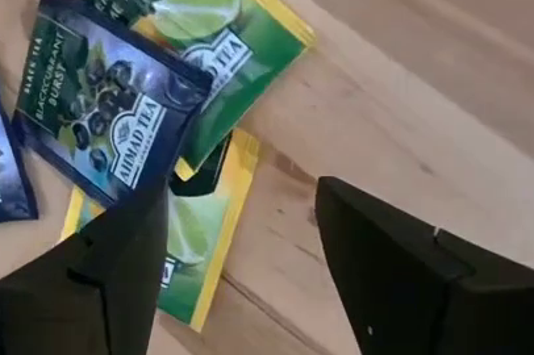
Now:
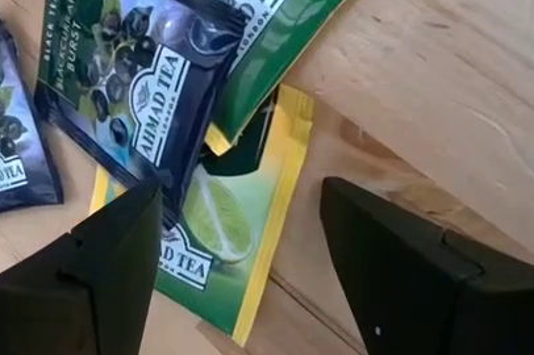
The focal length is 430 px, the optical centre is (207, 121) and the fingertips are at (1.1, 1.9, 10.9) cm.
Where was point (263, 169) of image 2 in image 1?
[218, 192]
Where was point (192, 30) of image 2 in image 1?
[168, 85]
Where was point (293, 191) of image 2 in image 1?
[242, 208]
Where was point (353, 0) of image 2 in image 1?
[290, 70]
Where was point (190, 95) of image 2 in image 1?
[164, 134]
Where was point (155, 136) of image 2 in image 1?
[133, 164]
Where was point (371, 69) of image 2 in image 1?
[301, 119]
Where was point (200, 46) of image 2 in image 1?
[175, 98]
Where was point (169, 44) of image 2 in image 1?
[148, 93]
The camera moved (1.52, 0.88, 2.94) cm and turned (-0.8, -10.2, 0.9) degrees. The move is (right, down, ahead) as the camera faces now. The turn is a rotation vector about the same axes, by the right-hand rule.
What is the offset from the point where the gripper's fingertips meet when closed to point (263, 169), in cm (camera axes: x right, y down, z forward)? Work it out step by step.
Same point in image 1: (218, 192)
Lens distortion: small
With the camera's turn undone = (218, 192) rotated by (0.8, 10.2, -0.9) degrees = (297, 186)
Shift in x = 297 − 263 = 34 px
Pixels from centre = 297 − 207 = 90 px
Depth = (focal length × move right − pixels from centre × move ahead) / shift = (430 × 1.52 − 90 × 2.94) / 34 = (653.6 − 264.6) / 34 = 389 / 34 = 11.4 cm
Right of the camera = (x − centre x) × depth / focal length = (263 − 207) × 11.4 / 430 = 1.5 cm
Down from the camera = (y − centre y) × depth / focal length = (169 − 121) × 11.4 / 430 = 1.3 cm
Offset = (right, down, depth) − fingertips = (1.5, 1.3, 11.4) − (1.1, 1.9, 10.9) = (0.4, -0.6, 0.5) cm
Is that point where the fingertips would close? maybe
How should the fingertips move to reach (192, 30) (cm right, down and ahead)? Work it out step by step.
Same point in image 1: (168, 85)
Lens distortion: small
With the camera's turn undone = (168, 85) rotated by (0.8, 10.2, -0.9) degrees = (244, 79)
Shift in x = 244 − 192 = 52 px
Pixels from centre = 244 − 207 = 37 px
Depth = (focal length × move right − pixels from centre × move ahead) / shift = (430 × 1.52 − 37 × 2.94) / 52 = (653.6 − 108.78) / 52 = 544.82 / 52 = 10.5 cm
Right of the camera = (x − centre x) × depth / focal length = (192 − 207) × 10.5 / 430 = -0.4 cm
Down from the camera = (y − centre y) × depth / focal length = (30 − 121) × 10.5 / 430 = -2.2 cm
Offset = (right, down, depth) − fingertips = (-0.4, -2.2, 10.5) − (1.1, 1.9, 10.9) = (-1.5, -4.1, -0.4) cm
Is that point where the fingertips would close? no
